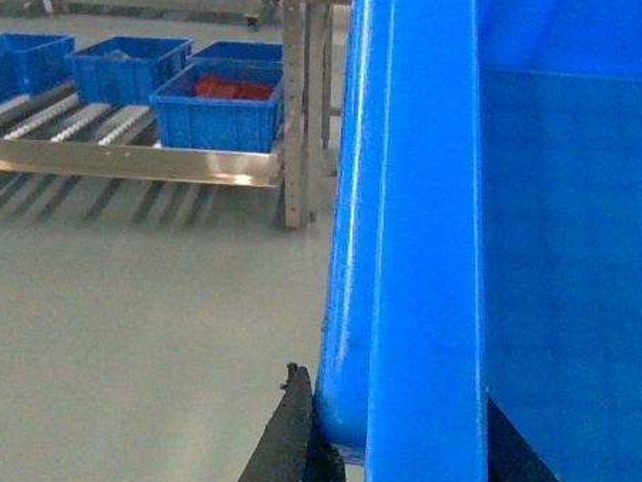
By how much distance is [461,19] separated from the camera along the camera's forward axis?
0.10 meters

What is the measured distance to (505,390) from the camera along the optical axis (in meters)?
0.23

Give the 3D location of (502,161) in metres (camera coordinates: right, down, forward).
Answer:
(0.087, -0.038, 0.274)

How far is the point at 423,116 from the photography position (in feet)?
0.29

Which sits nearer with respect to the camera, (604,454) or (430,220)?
(430,220)

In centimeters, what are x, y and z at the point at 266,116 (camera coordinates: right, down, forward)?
(-14.4, -33.1, 154.5)

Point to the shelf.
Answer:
(87, 161)

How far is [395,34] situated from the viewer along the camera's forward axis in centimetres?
9.6

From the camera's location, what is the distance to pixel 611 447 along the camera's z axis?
0.724ft

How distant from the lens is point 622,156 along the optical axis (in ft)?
0.91

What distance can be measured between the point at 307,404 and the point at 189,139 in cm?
157.3

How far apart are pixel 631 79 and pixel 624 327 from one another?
5.28 inches

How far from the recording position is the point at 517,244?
0.844 feet

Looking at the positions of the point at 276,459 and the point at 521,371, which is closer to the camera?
the point at 276,459

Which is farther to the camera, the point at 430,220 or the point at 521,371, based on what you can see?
the point at 521,371

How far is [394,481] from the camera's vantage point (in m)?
0.07

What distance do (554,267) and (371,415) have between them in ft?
0.69

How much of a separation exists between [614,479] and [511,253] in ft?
0.33
